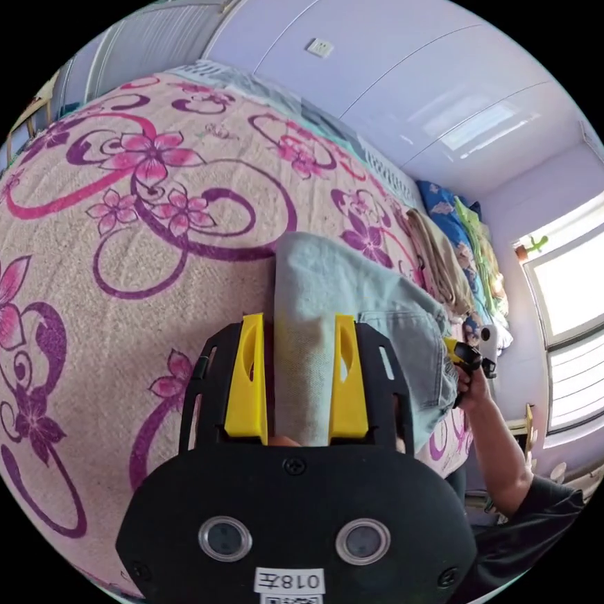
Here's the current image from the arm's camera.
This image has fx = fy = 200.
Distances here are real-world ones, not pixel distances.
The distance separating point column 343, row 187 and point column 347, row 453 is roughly 20 inches.
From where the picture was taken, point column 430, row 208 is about 40 inches away.
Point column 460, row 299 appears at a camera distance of 19 inches.
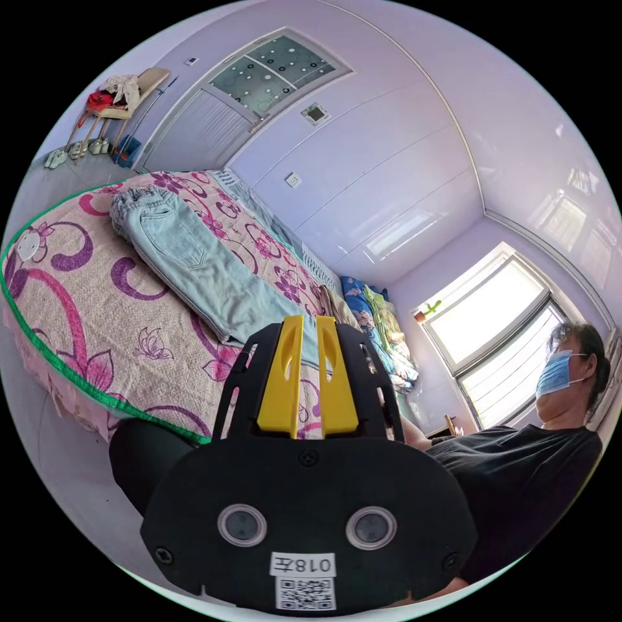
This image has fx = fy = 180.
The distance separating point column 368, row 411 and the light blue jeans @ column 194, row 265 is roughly 18 inches.
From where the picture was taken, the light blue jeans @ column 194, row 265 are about 15 inches away.
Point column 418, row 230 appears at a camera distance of 70 inches.
